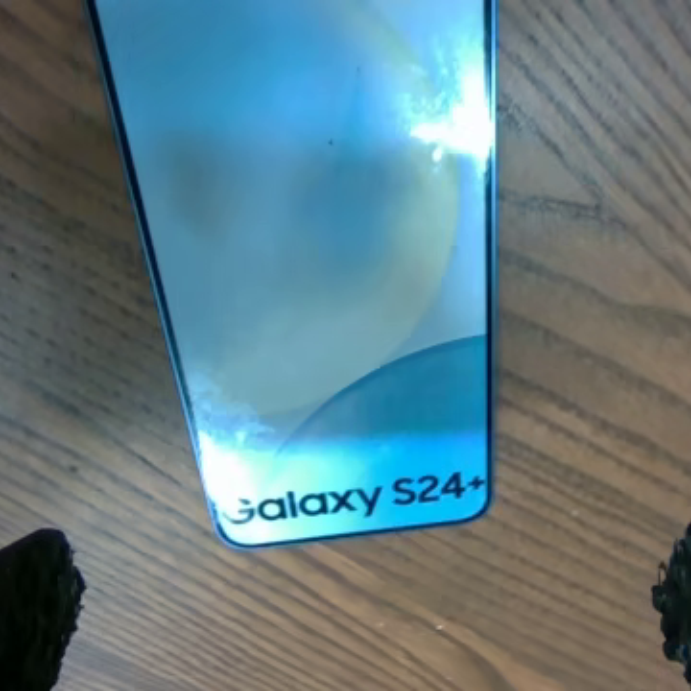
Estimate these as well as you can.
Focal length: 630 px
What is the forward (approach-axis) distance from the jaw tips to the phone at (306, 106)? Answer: 5.9 cm.
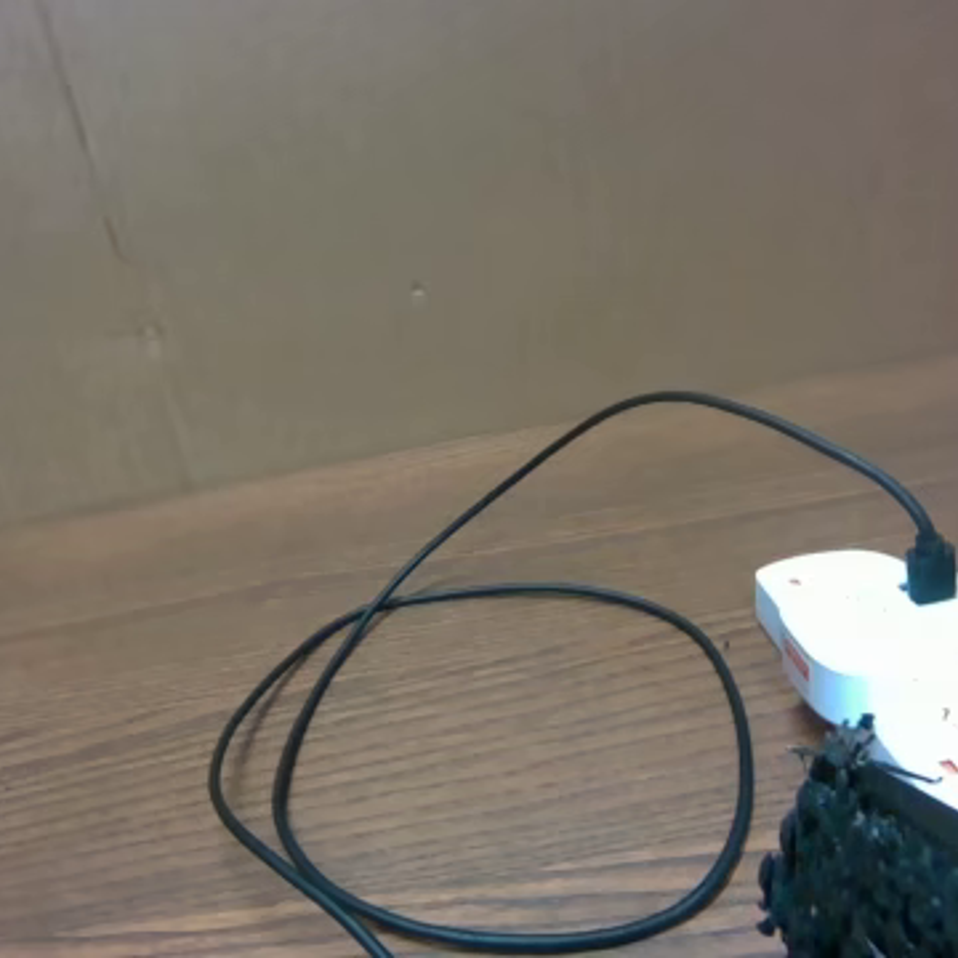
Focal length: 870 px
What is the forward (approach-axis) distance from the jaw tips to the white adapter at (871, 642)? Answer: 16.9 cm.
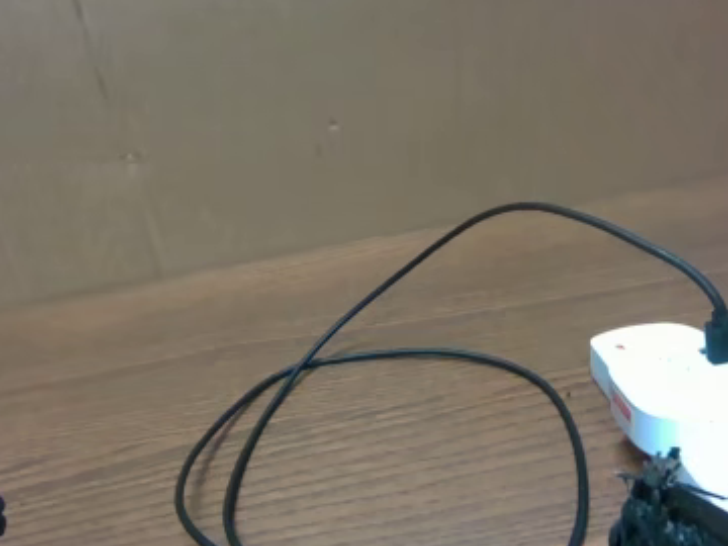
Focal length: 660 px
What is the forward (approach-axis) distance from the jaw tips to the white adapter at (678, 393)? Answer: 16.9 cm.
